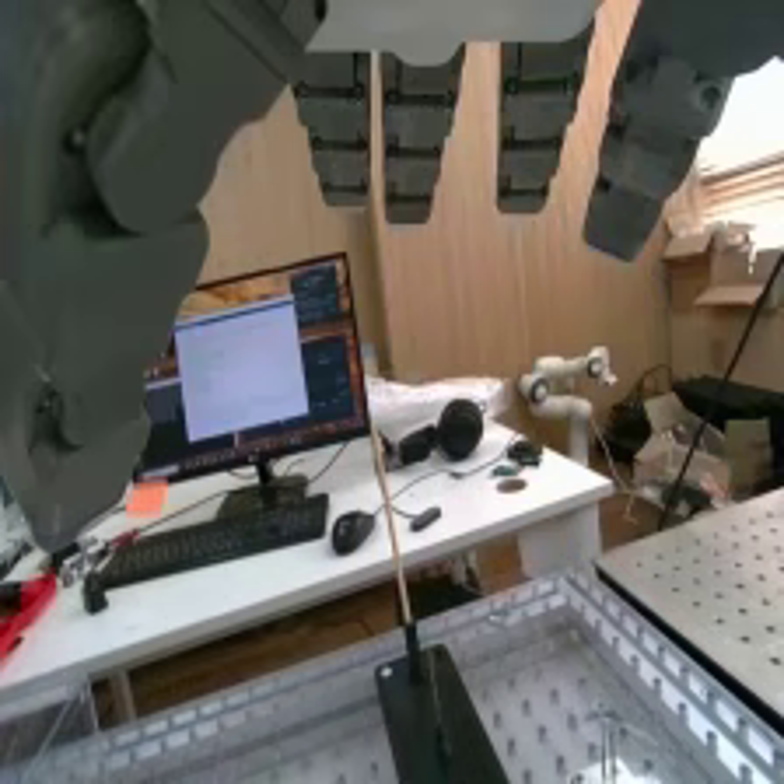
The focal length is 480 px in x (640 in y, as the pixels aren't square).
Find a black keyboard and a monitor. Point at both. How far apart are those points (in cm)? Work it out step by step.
Black keyboard: at (152, 558), depth ≈ 91.0 cm
Monitor: at (260, 369), depth ≈ 107.1 cm
Difference across the image ≈ 32.2 cm
Depth difference = 107.1 − 91.0 = 16.1 cm
Straight-line distance = √(difference across the image² + depth difference²) = √(32.2² + 16.1²) = 36.0 cm
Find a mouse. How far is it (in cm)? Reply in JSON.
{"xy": [348, 533], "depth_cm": 81.3}
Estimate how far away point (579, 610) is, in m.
0.459
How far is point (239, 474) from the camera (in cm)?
128.7
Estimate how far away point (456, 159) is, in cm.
259.5
